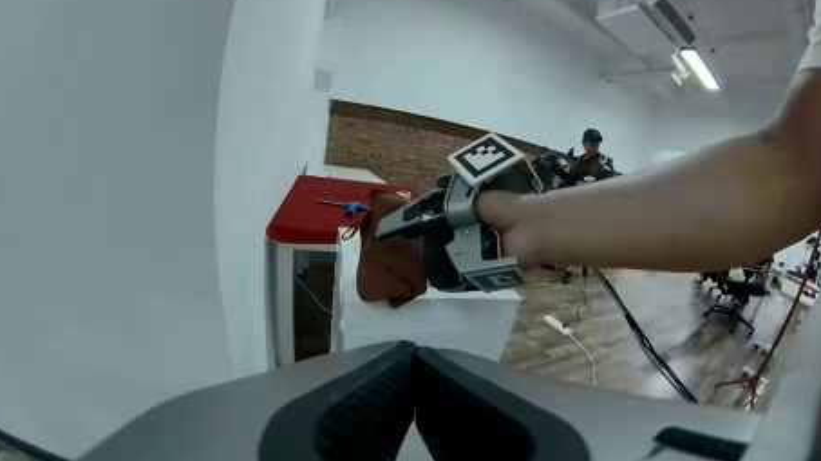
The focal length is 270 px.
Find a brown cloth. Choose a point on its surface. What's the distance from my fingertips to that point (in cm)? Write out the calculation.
Where the fingertips would meet: at (429, 355), depth ≈ 11.0 cm
Brown cloth: at (393, 273), depth ≈ 32.3 cm
Forward = object depth − fingertip depth = 32.3 − 11.0 = 21.3 cm
Right of the fingertips ≈ -2.9 cm
Down from the fingertips ≈ 0.0 cm
Total distance = √(forward² + right² + down²) = √(21.3² + (-2.9)² + 0.0²) = 21.5 cm
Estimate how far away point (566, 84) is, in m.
3.132
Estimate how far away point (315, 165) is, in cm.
250.3
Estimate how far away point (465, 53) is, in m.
2.653
